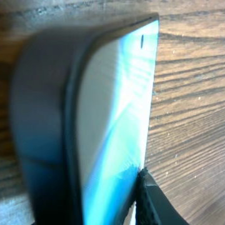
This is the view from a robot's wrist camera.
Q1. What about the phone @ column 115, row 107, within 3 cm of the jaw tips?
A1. no

